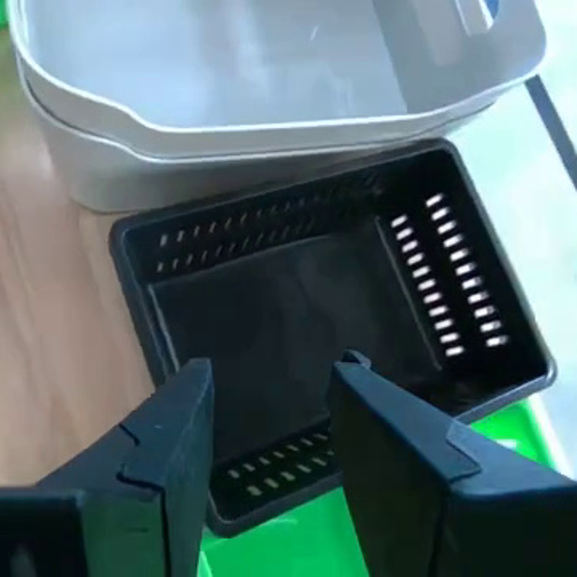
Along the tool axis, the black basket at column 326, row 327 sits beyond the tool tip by 187 millimetres.
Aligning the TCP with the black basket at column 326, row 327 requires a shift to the right.
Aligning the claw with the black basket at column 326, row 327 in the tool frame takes 51 millimetres right and 74 millimetres down.
